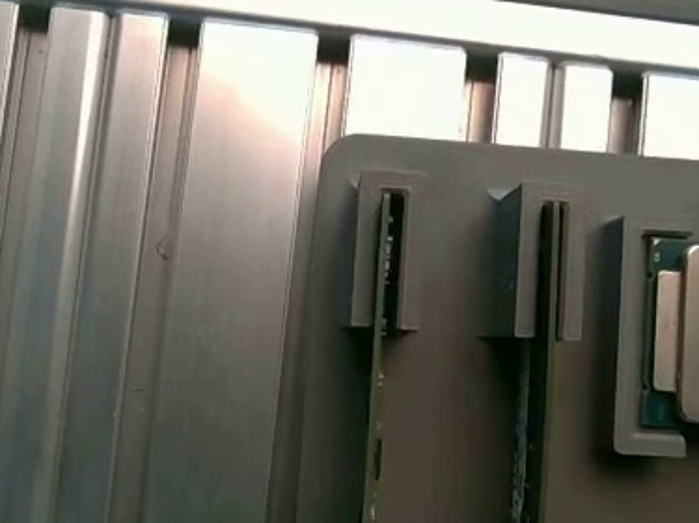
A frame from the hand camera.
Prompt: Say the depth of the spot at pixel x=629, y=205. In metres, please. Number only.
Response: 0.189

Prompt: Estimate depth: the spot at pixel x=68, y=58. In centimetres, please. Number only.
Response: 19.3

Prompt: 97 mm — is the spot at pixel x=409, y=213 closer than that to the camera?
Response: No.

